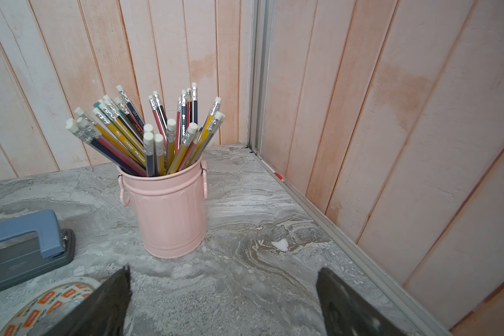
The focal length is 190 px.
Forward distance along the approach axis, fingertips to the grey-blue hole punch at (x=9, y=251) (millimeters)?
109

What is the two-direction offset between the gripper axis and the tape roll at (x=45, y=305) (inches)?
7.3 to the left and 4.6 down

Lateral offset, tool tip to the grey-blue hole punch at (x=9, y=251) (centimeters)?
27.2 to the left

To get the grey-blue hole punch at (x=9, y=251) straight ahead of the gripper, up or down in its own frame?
down

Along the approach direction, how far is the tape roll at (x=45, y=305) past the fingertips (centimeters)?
5.5

